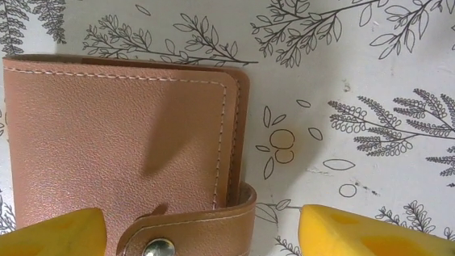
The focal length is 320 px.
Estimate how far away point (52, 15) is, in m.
0.108
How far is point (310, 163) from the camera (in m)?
0.115
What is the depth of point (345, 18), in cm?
10.3
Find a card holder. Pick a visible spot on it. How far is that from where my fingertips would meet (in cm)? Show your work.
Where the fingertips would meet: pixel (203, 223), depth ≈ 9.3 cm
Card holder: pixel (115, 144), depth ≈ 9.6 cm
Forward = object depth − fingertip depth = 9.6 − 9.3 = 0.3 cm
Right of the fingertips ≈ -2.7 cm
Down from the fingertips ≈ -2.3 cm
Total distance = √(forward² + right² + down²) = √(0.3² + (-2.7)² + (-2.3)²) = 3.6 cm
